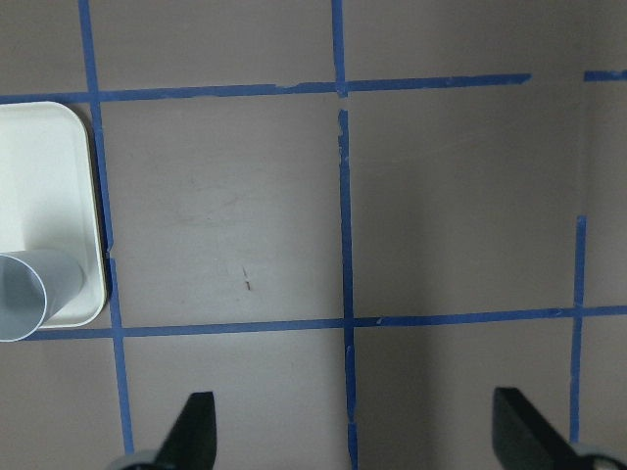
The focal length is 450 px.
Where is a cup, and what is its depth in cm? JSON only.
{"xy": [40, 279], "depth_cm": 38.0}
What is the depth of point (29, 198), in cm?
45.1
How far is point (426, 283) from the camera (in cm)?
47.2
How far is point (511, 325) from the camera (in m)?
0.48
